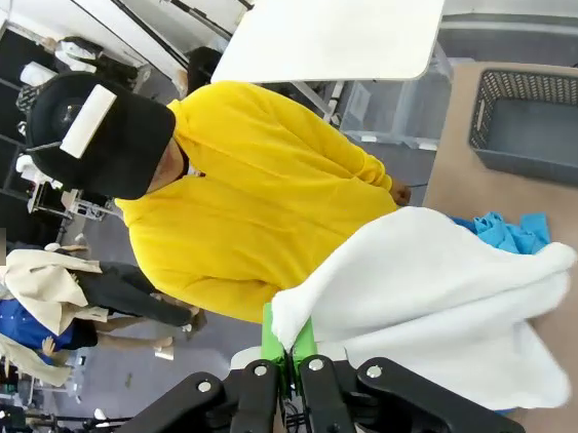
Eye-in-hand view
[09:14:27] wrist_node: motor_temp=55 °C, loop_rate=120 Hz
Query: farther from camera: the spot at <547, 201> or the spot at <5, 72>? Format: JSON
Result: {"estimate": "spot at <5, 72>"}
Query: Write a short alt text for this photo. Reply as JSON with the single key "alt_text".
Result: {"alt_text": "A robot gripper with green fingertips holds a white cloth beside a person in a yellow top and black cap."}
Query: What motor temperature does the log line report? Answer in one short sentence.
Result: The motor temperature is 55 °C.
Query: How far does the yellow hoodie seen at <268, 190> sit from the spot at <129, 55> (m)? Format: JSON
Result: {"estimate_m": 5.17}
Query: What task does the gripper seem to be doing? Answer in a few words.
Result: Picking up a white cloth
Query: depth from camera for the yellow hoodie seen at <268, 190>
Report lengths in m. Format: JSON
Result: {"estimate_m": 0.64}
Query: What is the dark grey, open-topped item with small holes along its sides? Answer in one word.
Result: Basket
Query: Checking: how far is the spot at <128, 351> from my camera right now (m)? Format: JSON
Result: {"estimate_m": 3.21}
